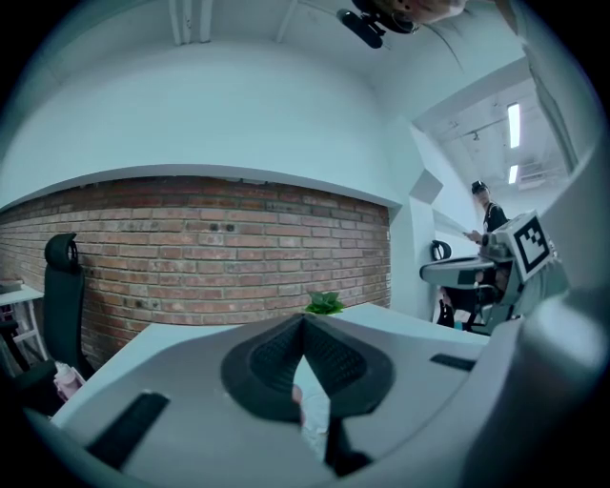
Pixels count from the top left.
Question: What's the range from the camera to the spot at <301, 174>?
Answer: about 60.0 cm

Question: From where this photo was taken, how far away is the spot at <335, 155>?
Answer: about 68.6 cm

Question: between the spot at <436, 289> and the spot at <305, 368> which is further from camera
Answer: the spot at <436, 289>

Question: Say whether the spot at <335, 258> sits closer to the lens than the spot at <206, 165> does.
Answer: no

Question: Give me the depth of the spot at <177, 245>.
Answer: about 50.3 cm

Question: What's the 3D distance the spot at <335, 155> to the spot at <335, 258>?
Answer: about 56.4 cm

Question: What is the direct line distance between the spot at <177, 245> and the spot at <301, 174>?
Answer: about 62.8 cm

